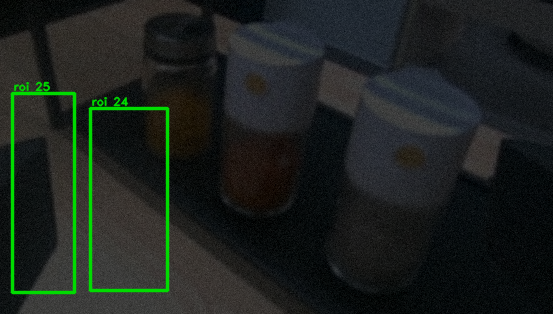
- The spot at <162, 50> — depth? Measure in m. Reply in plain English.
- The spot at <162, 50> is at a depth of 0.369 m.
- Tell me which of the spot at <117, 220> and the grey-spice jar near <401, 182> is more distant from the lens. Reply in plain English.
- Of the spot at <117, 220> and the grey-spice jar near <401, 182>, the camera is farther from the spot at <117, 220>.
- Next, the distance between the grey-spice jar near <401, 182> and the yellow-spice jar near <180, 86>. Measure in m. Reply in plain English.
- Between the grey-spice jar near <401, 182> and the yellow-spice jar near <180, 86>, the distance is 0.197 m.
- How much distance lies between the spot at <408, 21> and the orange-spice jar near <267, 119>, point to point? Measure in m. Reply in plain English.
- The distance of the spot at <408, 21> from the orange-spice jar near <267, 119> is about 1.397 m.
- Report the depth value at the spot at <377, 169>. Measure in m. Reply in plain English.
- The depth of the spot at <377, 169> is 0.279 m.
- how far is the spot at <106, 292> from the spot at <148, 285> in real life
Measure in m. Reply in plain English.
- As the crow flies, the spot at <148, 285> to the spot at <106, 292> is 0.028 m.
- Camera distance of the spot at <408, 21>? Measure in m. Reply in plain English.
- The camera is separated from the spot at <408, 21> by 1.585 m.
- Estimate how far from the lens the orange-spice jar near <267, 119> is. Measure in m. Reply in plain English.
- The camera sees the orange-spice jar near <267, 119> at a depth of 0.320 m.
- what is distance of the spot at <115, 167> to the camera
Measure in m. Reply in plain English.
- Measured from the camera, the spot at <115, 167> is 0.423 m away.
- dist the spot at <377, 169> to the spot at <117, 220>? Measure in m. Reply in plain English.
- The spot at <377, 169> and the spot at <117, 220> are 0.206 m apart.
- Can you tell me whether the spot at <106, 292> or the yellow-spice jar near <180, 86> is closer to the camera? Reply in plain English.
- Weighing the spot at <106, 292> against the yellow-spice jar near <180, 86> for camera distance, the nearer is the spot at <106, 292>.
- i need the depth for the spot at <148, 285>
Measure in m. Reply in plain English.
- Measured from the camera, the spot at <148, 285> is 0.326 m away.
